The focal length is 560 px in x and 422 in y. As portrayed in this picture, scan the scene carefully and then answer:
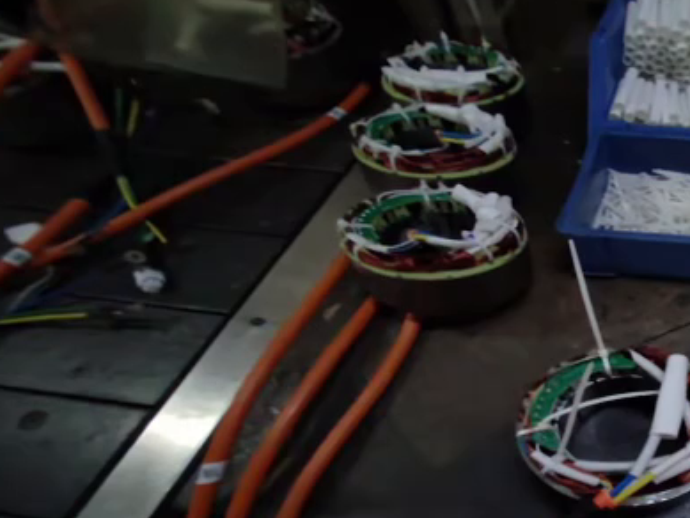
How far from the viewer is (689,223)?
15.77 inches

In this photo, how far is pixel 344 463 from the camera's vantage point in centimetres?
38.7

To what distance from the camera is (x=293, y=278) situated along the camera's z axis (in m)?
0.523

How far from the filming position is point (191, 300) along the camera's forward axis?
0.556 m

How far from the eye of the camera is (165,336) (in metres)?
0.546

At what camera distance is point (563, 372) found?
0.965ft

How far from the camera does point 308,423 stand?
42.4 centimetres

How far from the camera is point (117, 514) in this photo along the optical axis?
0.438m

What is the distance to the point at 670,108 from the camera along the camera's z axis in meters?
0.456

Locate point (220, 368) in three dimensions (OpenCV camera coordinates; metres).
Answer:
(-0.086, 0.106, 0.498)

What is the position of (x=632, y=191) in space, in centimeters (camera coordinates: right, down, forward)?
(20.9, -8.8, 44.8)
